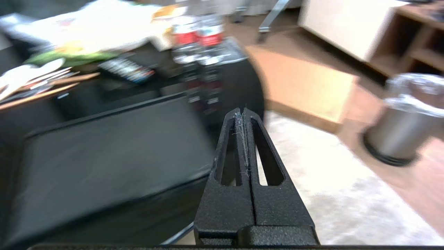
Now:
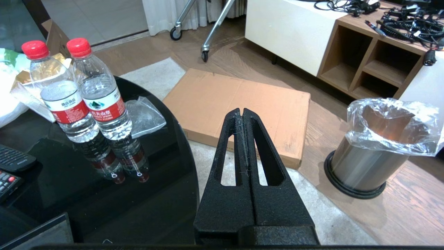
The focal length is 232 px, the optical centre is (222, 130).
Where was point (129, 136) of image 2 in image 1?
[219, 63]
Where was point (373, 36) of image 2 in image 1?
[429, 22]
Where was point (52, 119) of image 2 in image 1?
[166, 47]
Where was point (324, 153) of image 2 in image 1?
[361, 127]
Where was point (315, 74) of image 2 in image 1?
[365, 58]
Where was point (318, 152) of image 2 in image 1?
[356, 125]
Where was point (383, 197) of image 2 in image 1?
[413, 167]
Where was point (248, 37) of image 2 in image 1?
[302, 24]
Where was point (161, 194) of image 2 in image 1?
[242, 94]
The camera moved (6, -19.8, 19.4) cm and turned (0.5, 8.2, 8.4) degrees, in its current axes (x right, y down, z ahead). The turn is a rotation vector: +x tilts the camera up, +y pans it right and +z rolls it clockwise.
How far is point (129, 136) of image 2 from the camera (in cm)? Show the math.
In image 1: (219, 63)
Lens distortion: small
Without the rotation = (219, 63) rotated by (-0.5, -8.2, -8.4) degrees = (176, 68)
Shift in y = 68 - 136 = -68 px
Pixels from centre = 68 - 130 = -62 px
Depth = (focal length * move down - pixels from centre * move ahead) / shift = (232 * (-19.8) - (-62) * 19.4) / (-68) = (-4593.6 - (-1202.8)) / (-68) = -3390.8 / (-68) = 49.9 cm
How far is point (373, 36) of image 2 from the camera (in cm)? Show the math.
In image 1: (429, 22)
Lens distortion: small
Without the rotation = (429, 22) rotated by (-0.5, -8.2, -8.4) degrees = (360, 11)
Shift in y = 11 - 36 = -25 px
Pixels from centre = 11 - 130 = -119 px
Depth = (focal length * move down - pixels from centre * move ahead) / shift = (232 * (-19.8) - (-119) * 19.4) / (-25) = (-4593.6 - (-2308.6)) / (-25) = -2285 / (-25) = 91.4 cm
